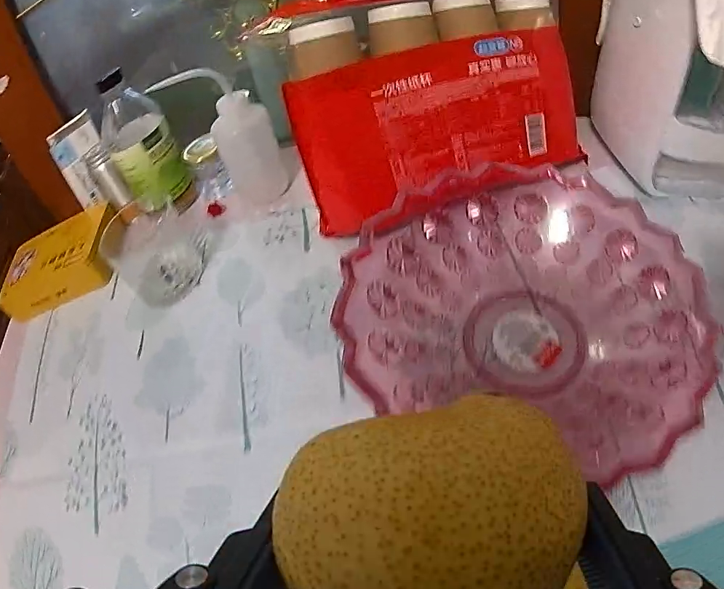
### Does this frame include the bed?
no

### Can the camera see the speckled yellow pear right now?
yes

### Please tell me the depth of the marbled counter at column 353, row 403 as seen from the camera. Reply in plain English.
I don't see any marbled counter in this image.

